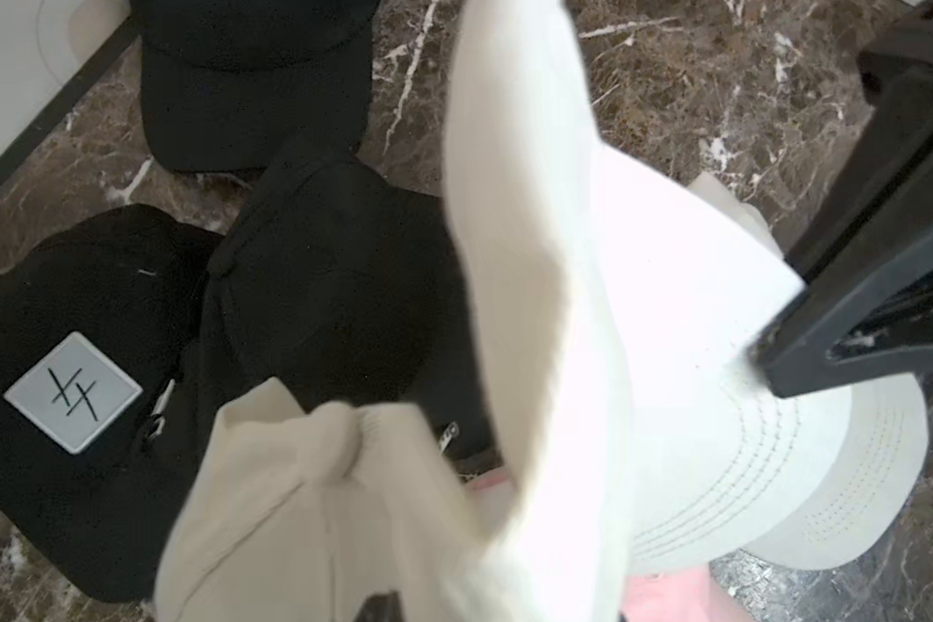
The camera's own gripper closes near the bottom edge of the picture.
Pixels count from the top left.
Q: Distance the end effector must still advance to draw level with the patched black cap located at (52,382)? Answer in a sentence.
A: The fingertips would draw level with the patched black cap located at (52,382) after a forward move of 213 mm.
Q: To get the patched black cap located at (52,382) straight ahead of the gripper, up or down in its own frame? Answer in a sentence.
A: In the gripper's frame, pointing straight at the patched black cap located at (52,382) requires the gripper to move down.
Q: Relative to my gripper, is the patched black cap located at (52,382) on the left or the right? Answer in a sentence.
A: The patched black cap located at (52,382) lies to the gripper's left.
